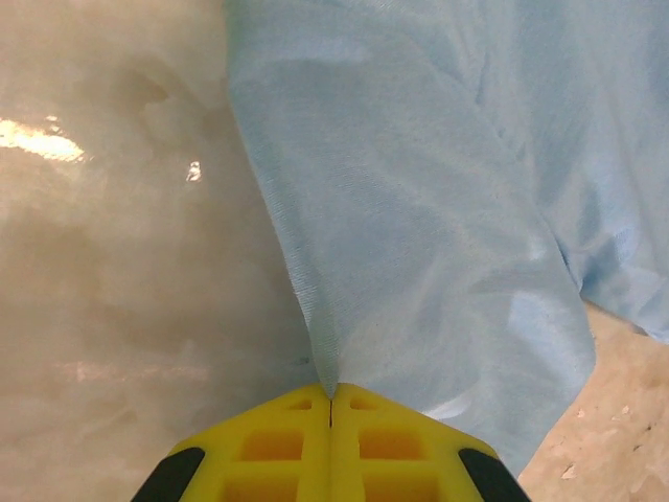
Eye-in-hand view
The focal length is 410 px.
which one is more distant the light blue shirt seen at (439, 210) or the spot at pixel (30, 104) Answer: The light blue shirt seen at (439, 210)
